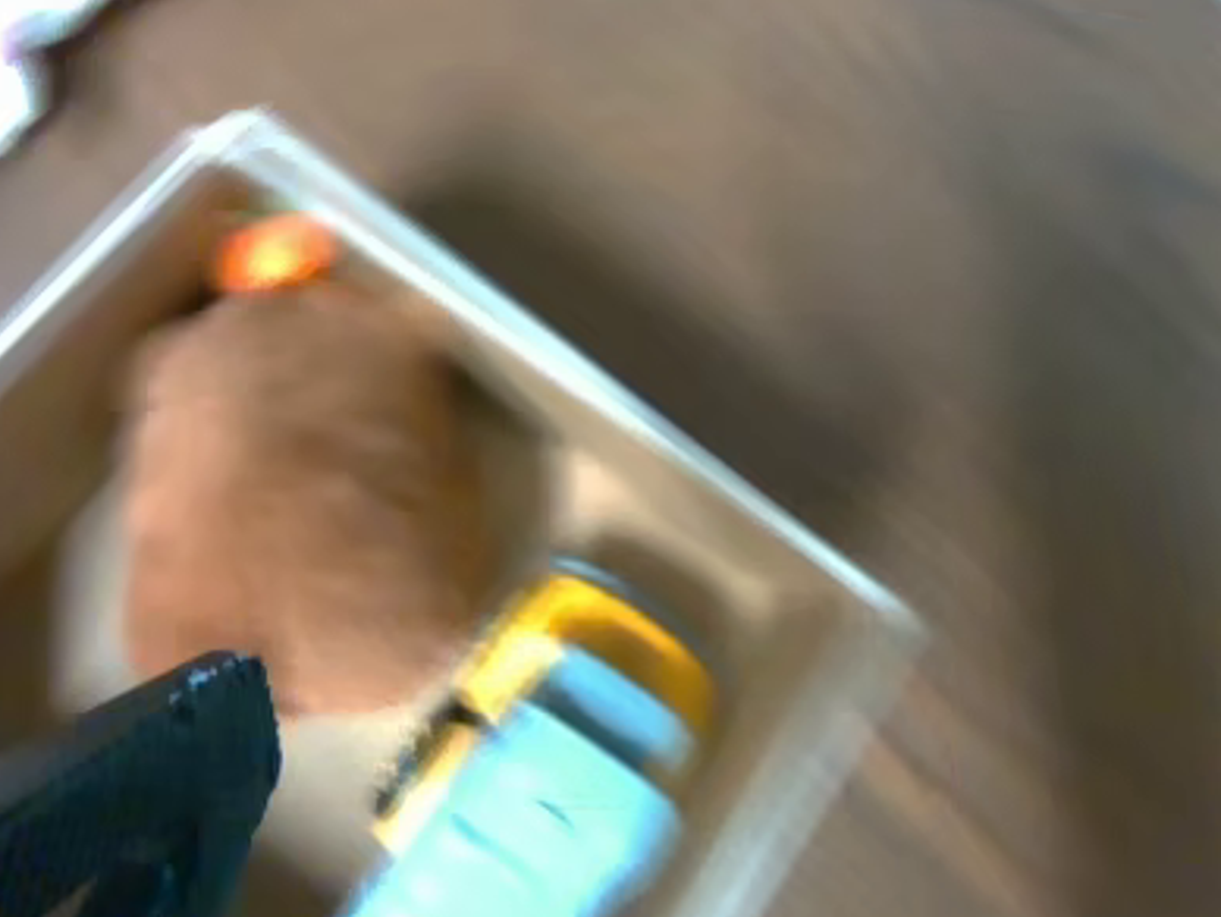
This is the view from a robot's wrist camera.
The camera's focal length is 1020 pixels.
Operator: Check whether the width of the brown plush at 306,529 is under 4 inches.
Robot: yes
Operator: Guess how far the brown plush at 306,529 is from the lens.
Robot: Roughly 8.6 inches.
